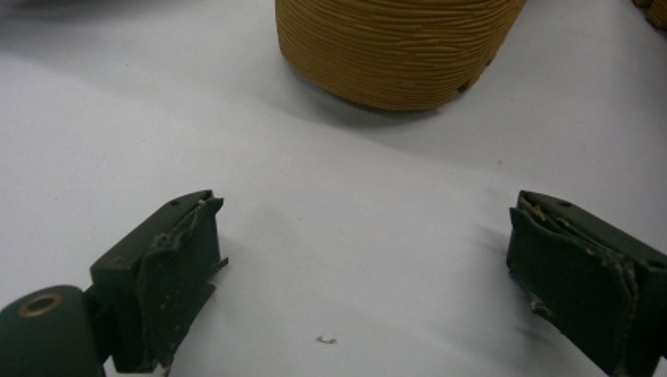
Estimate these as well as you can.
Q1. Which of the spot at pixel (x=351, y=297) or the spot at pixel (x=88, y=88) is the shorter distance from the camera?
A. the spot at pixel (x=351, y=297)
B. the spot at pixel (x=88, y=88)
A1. A

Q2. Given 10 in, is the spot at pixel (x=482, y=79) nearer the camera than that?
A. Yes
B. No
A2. A

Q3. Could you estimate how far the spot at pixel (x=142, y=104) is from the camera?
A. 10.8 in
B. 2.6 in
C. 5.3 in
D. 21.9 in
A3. C

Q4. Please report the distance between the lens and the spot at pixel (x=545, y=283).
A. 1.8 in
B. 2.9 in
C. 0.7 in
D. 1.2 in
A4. B

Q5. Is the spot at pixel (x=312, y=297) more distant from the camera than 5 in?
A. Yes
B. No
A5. B

